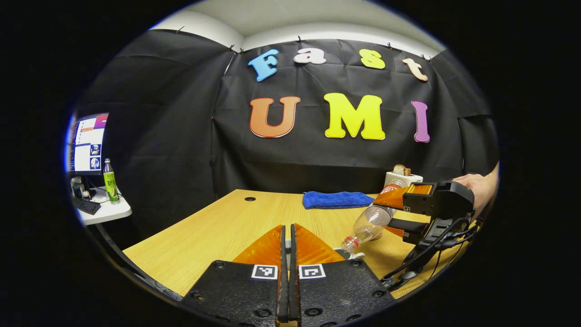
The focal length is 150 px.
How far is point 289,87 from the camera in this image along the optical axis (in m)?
0.776

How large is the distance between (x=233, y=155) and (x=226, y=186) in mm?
234

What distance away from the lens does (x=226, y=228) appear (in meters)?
0.339

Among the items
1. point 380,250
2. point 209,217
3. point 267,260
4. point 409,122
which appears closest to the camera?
point 267,260

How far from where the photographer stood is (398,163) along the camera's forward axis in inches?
25.27

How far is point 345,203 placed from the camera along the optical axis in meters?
0.547

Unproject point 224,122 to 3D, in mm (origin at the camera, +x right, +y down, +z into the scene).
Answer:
(-414, -308, 811)

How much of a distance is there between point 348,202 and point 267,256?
548 millimetres

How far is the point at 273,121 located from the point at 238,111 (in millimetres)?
264

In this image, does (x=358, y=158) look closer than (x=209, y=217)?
No

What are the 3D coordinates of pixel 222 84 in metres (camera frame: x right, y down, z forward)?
(-0.504, -0.682, 0.827)

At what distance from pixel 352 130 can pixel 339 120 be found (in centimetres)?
9.5

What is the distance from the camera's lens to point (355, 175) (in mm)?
697

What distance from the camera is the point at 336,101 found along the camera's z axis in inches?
27.79

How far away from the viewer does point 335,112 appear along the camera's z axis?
2.329 feet

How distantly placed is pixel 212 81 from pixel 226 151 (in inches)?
23.40

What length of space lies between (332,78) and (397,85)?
470mm

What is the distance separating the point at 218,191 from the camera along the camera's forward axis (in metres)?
0.830

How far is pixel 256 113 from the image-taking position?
80.7cm

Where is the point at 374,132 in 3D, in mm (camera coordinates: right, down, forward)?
(459, -199, 665)

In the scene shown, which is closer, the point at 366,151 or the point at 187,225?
the point at 187,225

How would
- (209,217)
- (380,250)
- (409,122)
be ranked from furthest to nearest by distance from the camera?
(409,122), (209,217), (380,250)

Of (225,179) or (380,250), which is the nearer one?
(380,250)
